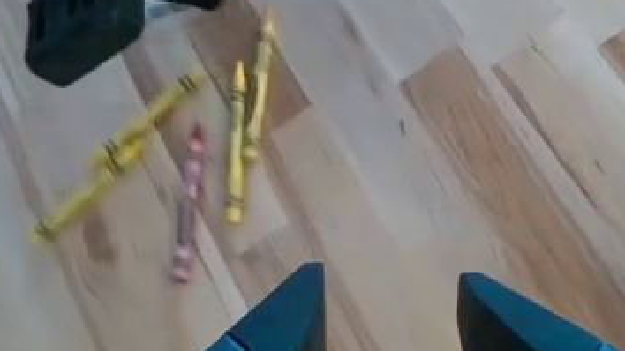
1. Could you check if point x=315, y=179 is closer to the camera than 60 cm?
yep
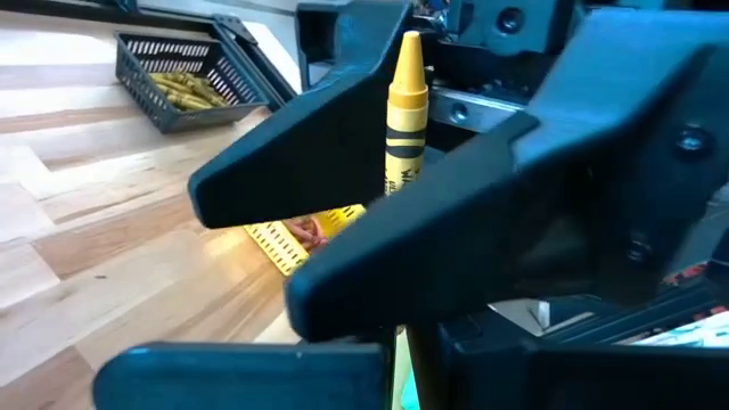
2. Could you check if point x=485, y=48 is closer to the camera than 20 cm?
yep
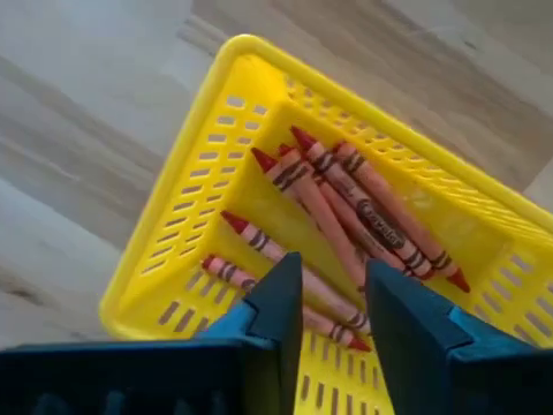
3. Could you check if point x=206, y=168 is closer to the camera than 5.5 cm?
nope
